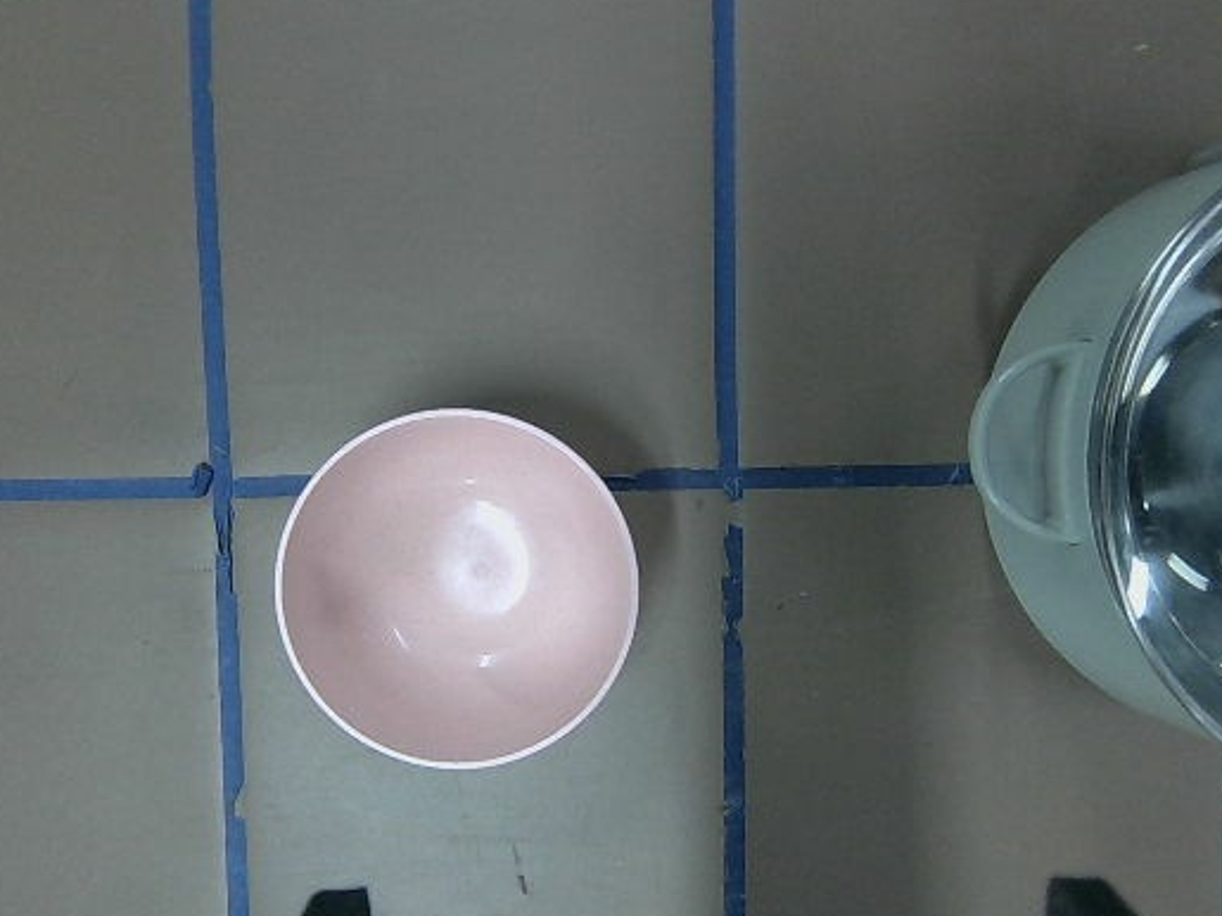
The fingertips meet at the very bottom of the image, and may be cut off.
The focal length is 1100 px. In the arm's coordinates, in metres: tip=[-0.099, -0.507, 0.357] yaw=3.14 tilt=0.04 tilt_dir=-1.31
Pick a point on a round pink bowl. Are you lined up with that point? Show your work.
Round pink bowl: pixel (454, 556)
Going straight down, the gripper lands at: (651, 590)
Offset right in the image: about -0.092 m
Offset up in the image: about 0.018 m
Image right, in the arm's axes = (cos(yaw), sin(yaw)) = (cos(3.14), sin(3.14)) = (-1.000, 0.002)
Image up, in the arm's axes = (-sin(yaw), cos(yaw)) = (-0.002, -1.000)
Move = offset right * image right + offset up * image up = -0.092 * (-1.000, 0.002) + 0.018 * (-0.002, -1.000) = (0.092, -0.018) m
Goal = tip + move = (-0.099, -0.507) + (0.092, -0.018) = (-0.007, -0.525) m
Distance to move = sqrt(0.092^2 + (-0.018)^2) = 0.094 m
Lined up (within 0.02 m)? 0.094 >= 0.02, so no
